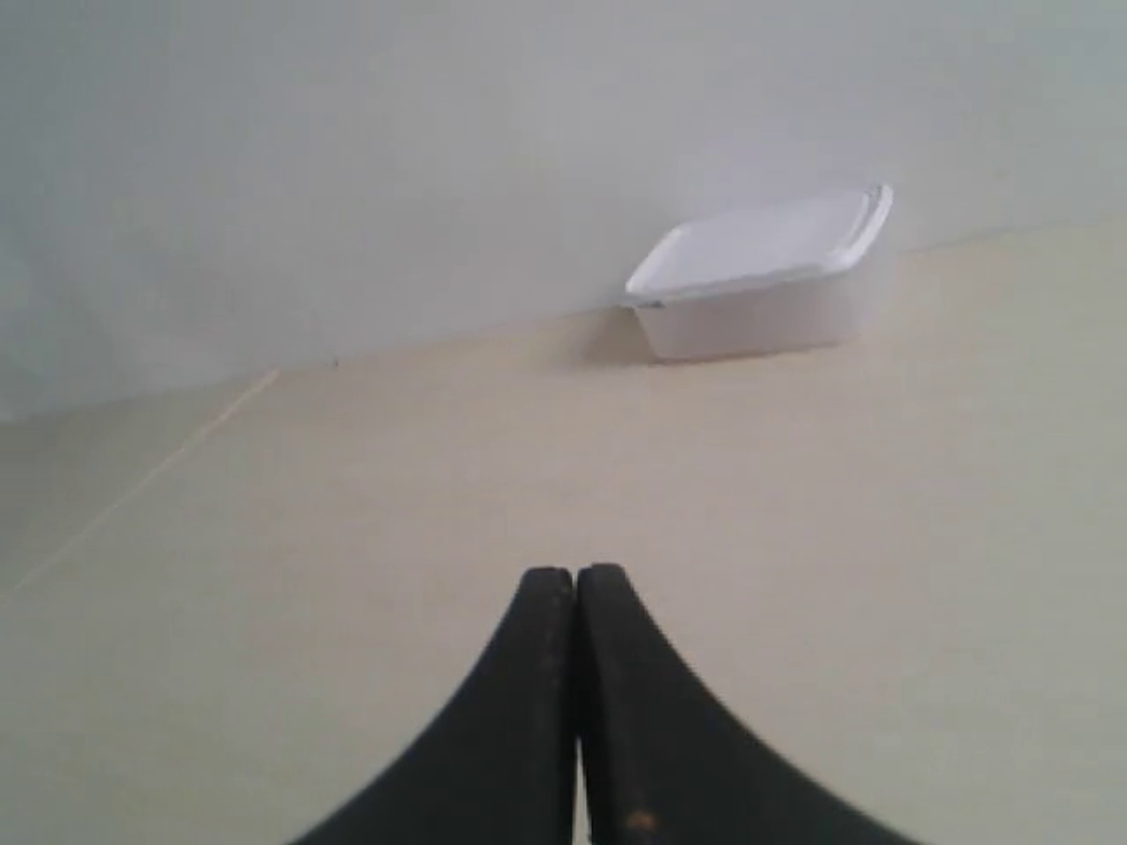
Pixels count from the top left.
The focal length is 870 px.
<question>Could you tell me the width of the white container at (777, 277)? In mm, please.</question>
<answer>176 mm</answer>
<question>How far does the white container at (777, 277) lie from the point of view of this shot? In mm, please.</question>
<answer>588 mm</answer>
